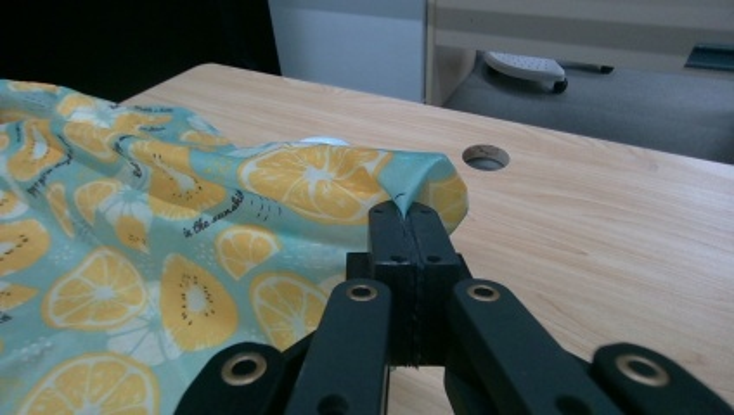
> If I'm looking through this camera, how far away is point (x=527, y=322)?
6.2 centimeters or so.
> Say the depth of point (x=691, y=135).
The depth is 136.5 centimeters.
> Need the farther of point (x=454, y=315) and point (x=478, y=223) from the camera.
My answer is point (x=478, y=223).
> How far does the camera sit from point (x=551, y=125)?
Its depth is about 148.3 centimeters.
